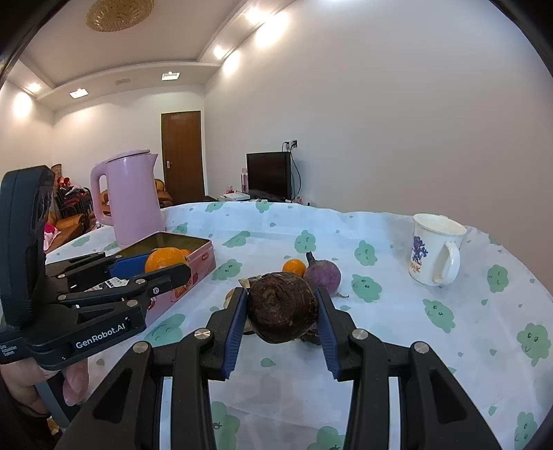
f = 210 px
> If someone said the dark monitor is farther from the camera than the white mug, would they be right or wrong?
right
> If this camera image were flipped horizontally once, which side of the pink kettle would the dark monitor be on: left or right?
left
> In a camera coordinate system whose z axis points into the scene, would the pink kettle sit at a higher z than the white mug?
yes
> Someone told to hand over the right one of the dark monitor and the white mug, as seen in this photo, gives the dark monitor. Was that wrong?
yes
> If the wrist camera were aimed at the white mug, which way should it pan to aim at the dark brown round fruit at pixel (283, 306), right or left?
left
